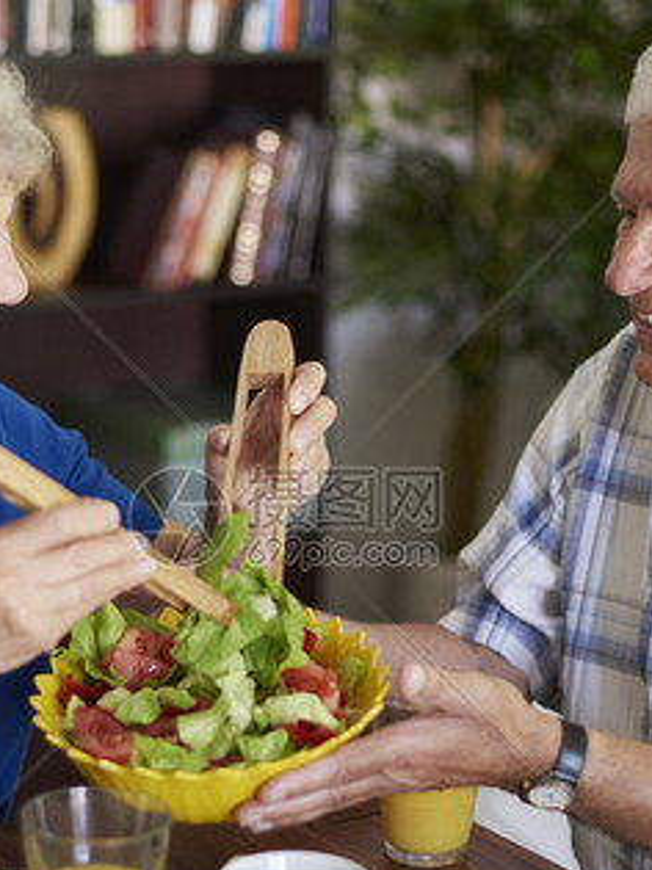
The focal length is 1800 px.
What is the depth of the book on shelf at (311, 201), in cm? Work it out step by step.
Edges: (324, 125), (294, 281)
Real size: about 30.7 cm
Size in pixels = sqrt((324 - 294)^2 + (281 - 125)^2) = 159 px
Distance = focal length * real size / size in pixels = 1800 * 30.7 / 159 = 347.5 cm
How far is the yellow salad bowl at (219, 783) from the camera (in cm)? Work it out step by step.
Edges: (43, 739), (388, 684)
Real size: about 23.9 cm
Size in pixels = sqrt((388 - 43)^2 + (739 - 684)^2) = 349 px
Distance = focal length * real size / size in pixels = 1800 * 23.9 / 349 = 123.3 cm
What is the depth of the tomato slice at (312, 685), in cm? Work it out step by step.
Edges: (281, 673), (342, 706)
Real size: about 5.1 cm
Size in pixels = sqrt((342 - 281)^2 + (706 - 673)^2) = 69 px
Distance = focal length * real size / size in pixels = 1800 * 5.1 / 69 = 133.0 cm
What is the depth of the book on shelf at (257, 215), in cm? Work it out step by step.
Edges: (272, 128), (239, 286)
Real size: about 30.8 cm
Size in pixels = sqrt((272 - 239)^2 + (286 - 128)^2) = 161 px
Distance = focal length * real size / size in pixels = 1800 * 30.8 / 161 = 344.3 cm
